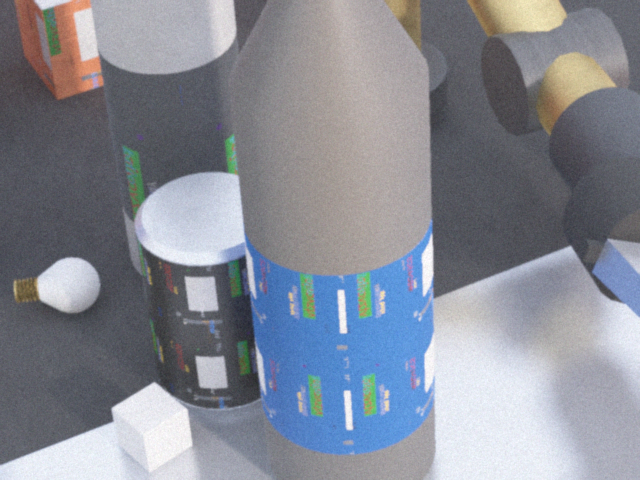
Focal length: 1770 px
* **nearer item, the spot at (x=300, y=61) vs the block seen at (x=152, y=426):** The spot at (x=300, y=61)
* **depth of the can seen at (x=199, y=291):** 892 millimeters
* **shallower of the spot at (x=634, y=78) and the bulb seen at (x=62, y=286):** The bulb seen at (x=62, y=286)
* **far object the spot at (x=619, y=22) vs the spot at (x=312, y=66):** The spot at (x=619, y=22)
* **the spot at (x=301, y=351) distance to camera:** 828 millimeters
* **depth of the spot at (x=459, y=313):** 1000 millimeters
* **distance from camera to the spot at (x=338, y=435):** 857 millimeters
